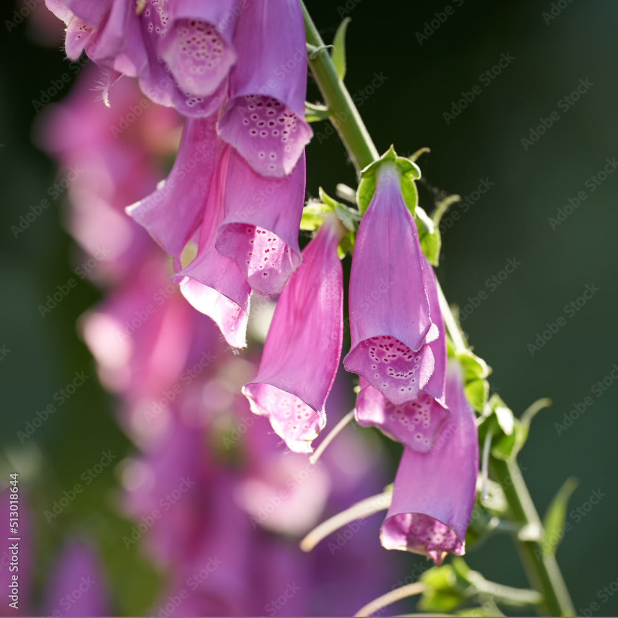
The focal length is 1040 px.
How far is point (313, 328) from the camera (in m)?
0.207
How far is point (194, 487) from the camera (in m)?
0.347
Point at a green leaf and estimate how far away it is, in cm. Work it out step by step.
Position in the image: (557, 516)
Edges: (545, 554), (570, 476)
Size in the image = √((570 − 545)² + (554 − 476)²) = 82 px
Actual size ≈ 1.9 cm
Distance from the camera = focal length × actual size ÷ size in the image = 1040 × 1.9 ÷ 82 = 24.1 cm
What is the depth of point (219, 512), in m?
0.340
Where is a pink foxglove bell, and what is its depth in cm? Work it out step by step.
Position in the image: (302, 346)
Edges: (285, 442), (334, 218)
Size in the image = √((334 − 285)² + (442 − 218)²) = 229 px
Actual size ≈ 4.6 cm
Distance from the camera = focal length × actual size ÷ size in the image = 1040 × 4.6 ÷ 229 = 20.9 cm
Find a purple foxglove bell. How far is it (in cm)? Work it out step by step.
Position in the image: (390, 298)
Edges: (382, 164), (395, 403)
Size in the image = √((395 − 382)² + (403 − 164)²) = 239 px
Actual size ≈ 4.5 cm
Distance from the camera = focal length × actual size ÷ size in the image = 1040 × 4.5 ÷ 239 = 19.6 cm
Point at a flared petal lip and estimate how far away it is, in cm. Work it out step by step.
Position in the image: (275, 421)
Edges: (242, 387), (314, 439)
Size in the image = √((314 − 242)² + (439 − 387)²) = 89 px
Actual size ≈ 1.8 cm
Distance from the camera = focal length × actual size ÷ size in the image = 1040 × 1.8 ÷ 89 = 21.0 cm
